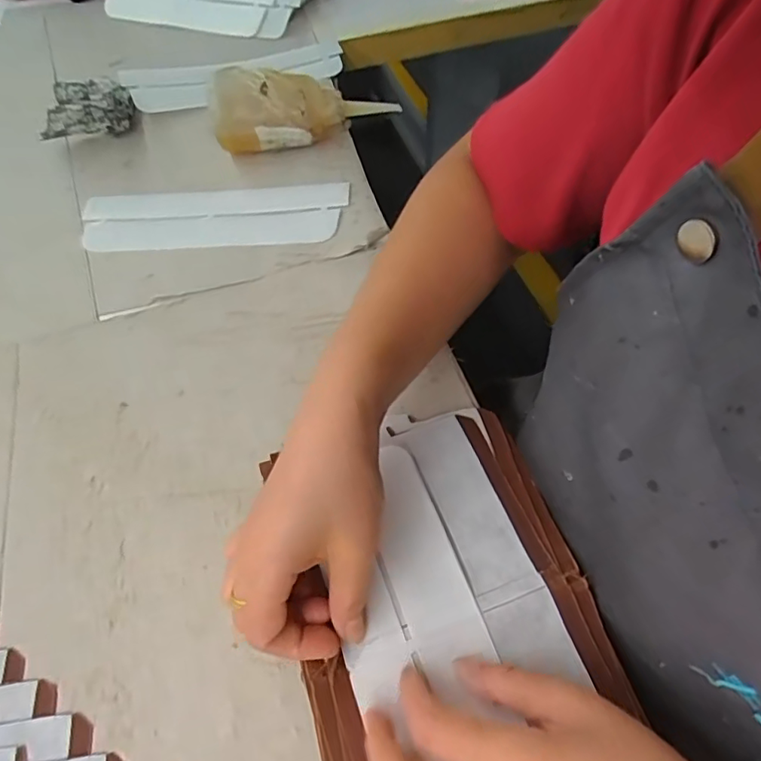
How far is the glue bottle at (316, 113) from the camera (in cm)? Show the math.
Edge pixels: (210, 110), (401, 110)
Real span: about 17.0 cm
Span in the image = 401 - 210 = 191 px
Focal length: about 540 px
Distance from the camera = focal length * real span / span in the image = 540 * 17.0 / 191 = 48.1 cm
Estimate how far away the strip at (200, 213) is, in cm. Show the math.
Edge pixels: (82, 223), (347, 206)
Real span: about 22.8 cm
Span in the image = sqrt((347 - 82)^2 + (223 - 206)^2) = 266 px
Distance from the camera = focal length * real span / span in the image = 540 * 22.8 / 266 = 46.3 cm
